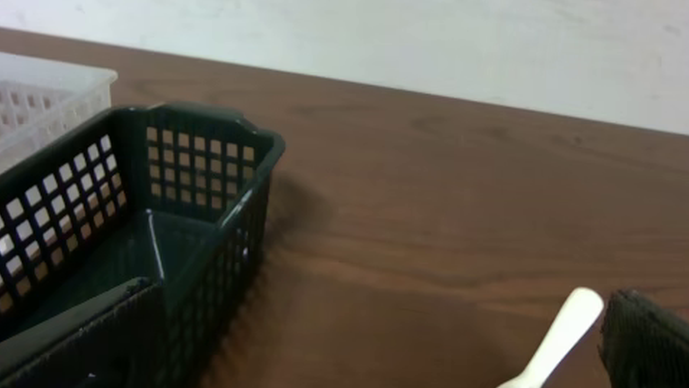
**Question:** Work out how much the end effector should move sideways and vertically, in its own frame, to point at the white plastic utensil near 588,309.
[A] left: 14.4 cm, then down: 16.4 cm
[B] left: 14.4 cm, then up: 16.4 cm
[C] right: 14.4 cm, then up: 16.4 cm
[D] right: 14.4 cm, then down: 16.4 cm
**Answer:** D

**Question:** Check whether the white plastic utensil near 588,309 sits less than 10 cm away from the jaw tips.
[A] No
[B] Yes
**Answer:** A

